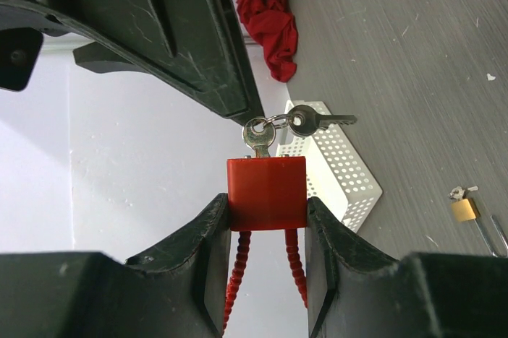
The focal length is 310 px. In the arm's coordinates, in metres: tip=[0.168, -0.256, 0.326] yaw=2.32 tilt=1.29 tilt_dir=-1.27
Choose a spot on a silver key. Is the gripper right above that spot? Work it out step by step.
Silver key: pixel (258, 136)
Going straight down, the gripper lands: right of the picture
Offset right in the picture ≈ 0.001 m
Offset up in the picture ≈ 0.035 m
Picture right, in the arm's axes = (cos(yaw), sin(yaw)) = (cos(2.32), sin(2.32)) = (-0.681, 0.732)
Picture up, in the arm's axes = (-sin(yaw), cos(yaw)) = (-0.732, -0.681)
Move = offset right × picture right + offset up × picture up = 0.001 × (-0.681, 0.732) + 0.035 × (-0.732, -0.681) = (-0.026, -0.023) m
New position = tip + move = (0.168, -0.256) + (-0.026, -0.023) = (0.142, -0.279) m
Distance to move = √((-0.026)² + (-0.023)²) = 0.035 m
Lined up (within 0.02 m)? 0.035 ≥ 0.02, so no
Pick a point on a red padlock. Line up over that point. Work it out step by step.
Red padlock: pixel (265, 193)
Going straight down, the gripper lands: right of the picture
Offset right in the picture ≈ 0.016 m (measured in the arm's xy plane; from this camera angle, the point appears left of the landing spot)
Offset up in the picture ≈ 0.015 m
Picture right, in the arm's axes = (cos(yaw), sin(yaw)) = (cos(2.32), sin(2.32)) = (-0.681, 0.732)
Picture up, in the arm's axes = (-sin(yaw), cos(yaw)) = (-0.732, -0.681)
Move = offset right × picture right + offset up × picture up = 0.016 × (-0.681, 0.732) + 0.015 × (-0.732, -0.681) = (-0.022, 0.001) m
New position = tip + move = (0.168, -0.256) + (-0.022, 0.001) = (0.146, -0.255) m
Distance to move = √((-0.022)² + 0.001²) = 0.022 m
Lined up to begin with (within 0.02 m)? 0.022 ≥ 0.02, so no
